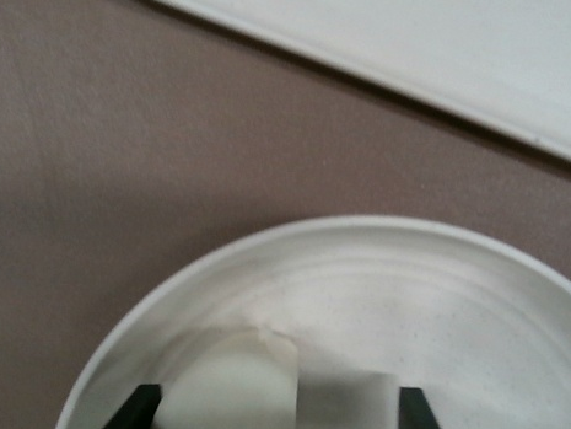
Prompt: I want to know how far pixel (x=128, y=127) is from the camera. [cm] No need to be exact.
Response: 16

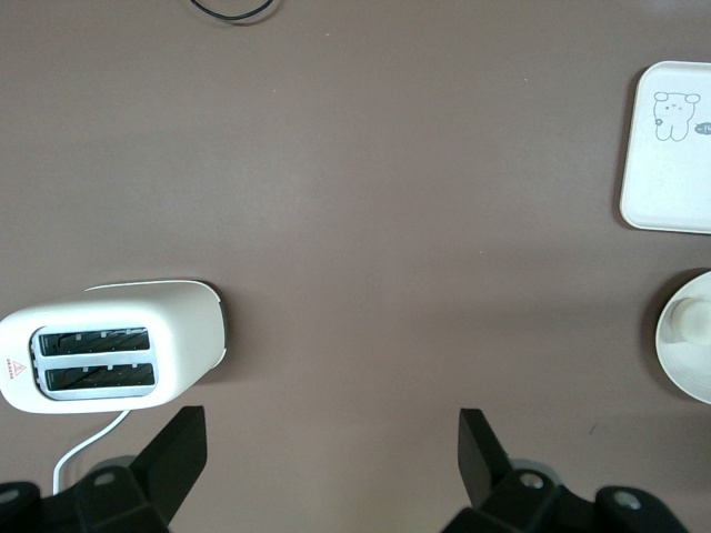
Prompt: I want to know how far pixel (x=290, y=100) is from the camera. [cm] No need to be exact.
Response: 60

